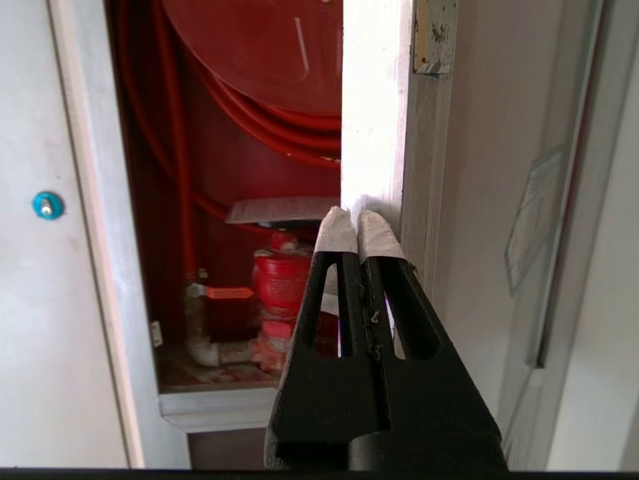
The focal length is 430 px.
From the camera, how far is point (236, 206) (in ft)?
2.202

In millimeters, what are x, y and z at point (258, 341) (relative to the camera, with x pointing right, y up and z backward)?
(-105, -173, -733)

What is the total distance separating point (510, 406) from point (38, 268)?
0.883 m

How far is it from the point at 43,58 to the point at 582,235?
0.878 meters

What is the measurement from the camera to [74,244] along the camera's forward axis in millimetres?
790

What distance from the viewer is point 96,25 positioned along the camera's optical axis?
1.576ft

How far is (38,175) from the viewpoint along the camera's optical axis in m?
0.745

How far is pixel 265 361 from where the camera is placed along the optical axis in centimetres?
71.9

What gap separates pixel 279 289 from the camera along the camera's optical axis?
2.180 ft

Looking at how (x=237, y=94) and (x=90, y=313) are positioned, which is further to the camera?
(x=90, y=313)

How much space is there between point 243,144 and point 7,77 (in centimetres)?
39.5

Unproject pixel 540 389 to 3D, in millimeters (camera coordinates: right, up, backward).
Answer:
(371, -252, -720)

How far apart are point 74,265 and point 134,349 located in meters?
0.287

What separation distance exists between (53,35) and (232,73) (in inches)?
13.78

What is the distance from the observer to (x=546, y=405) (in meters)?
0.733

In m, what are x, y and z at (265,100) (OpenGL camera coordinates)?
(-0.072, 0.185, -0.573)

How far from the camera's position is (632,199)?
0.567 m

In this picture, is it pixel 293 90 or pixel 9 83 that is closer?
pixel 293 90

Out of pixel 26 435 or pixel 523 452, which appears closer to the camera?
pixel 523 452

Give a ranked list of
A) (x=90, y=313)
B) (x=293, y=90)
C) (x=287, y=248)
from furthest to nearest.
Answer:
(x=90, y=313) > (x=287, y=248) > (x=293, y=90)

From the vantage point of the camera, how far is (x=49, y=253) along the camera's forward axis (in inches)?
31.11

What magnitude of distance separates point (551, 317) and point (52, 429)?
3.277 feet

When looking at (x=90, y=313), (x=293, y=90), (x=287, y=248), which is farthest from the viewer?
(x=90, y=313)
